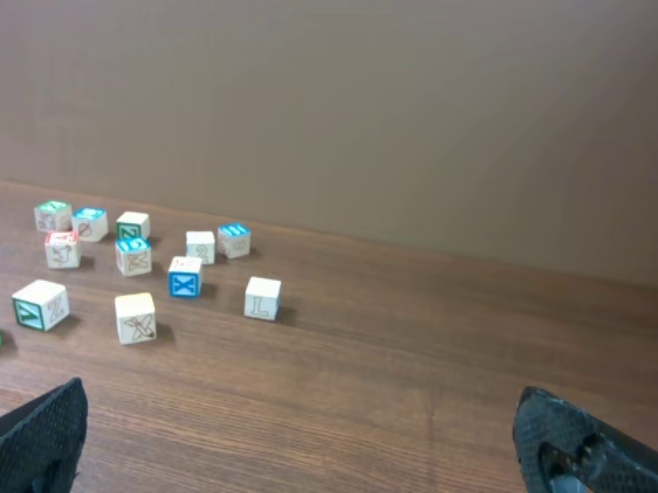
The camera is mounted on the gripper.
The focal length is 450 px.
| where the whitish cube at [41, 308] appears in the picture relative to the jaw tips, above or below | above |
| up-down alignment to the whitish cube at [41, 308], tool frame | down by 131 millimetres |
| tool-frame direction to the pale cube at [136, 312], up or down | down |
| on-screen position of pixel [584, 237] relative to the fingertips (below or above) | above |
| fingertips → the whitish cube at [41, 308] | 351 millimetres |
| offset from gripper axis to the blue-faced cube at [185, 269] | left by 118 millimetres and down by 135 millimetres |
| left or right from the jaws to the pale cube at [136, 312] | left |
